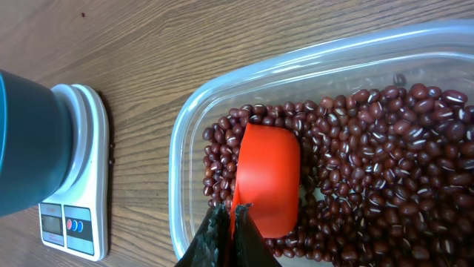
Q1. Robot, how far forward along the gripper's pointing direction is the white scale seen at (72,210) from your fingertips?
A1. Around 15.7cm forward.

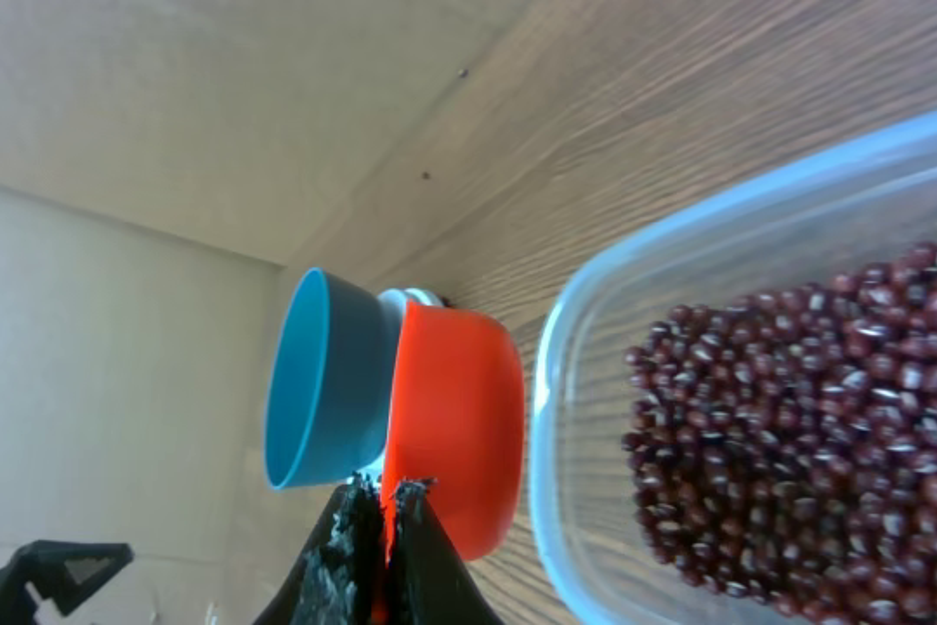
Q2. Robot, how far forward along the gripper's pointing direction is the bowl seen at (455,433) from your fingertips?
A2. Around 2.1cm forward.

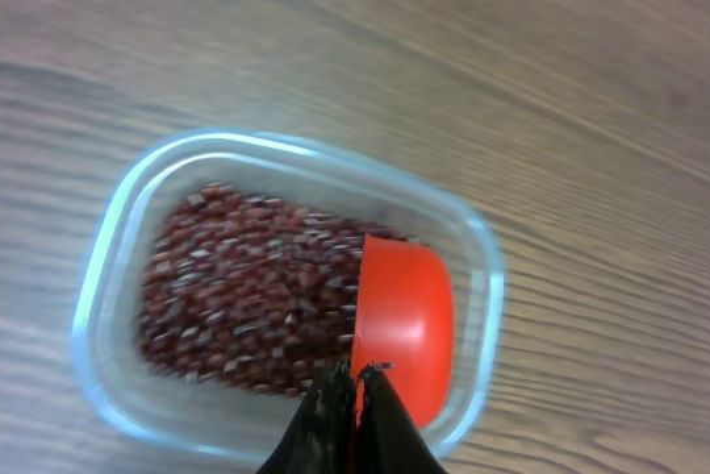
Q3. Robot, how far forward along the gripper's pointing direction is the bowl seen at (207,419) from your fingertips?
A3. Around 4.5cm forward.

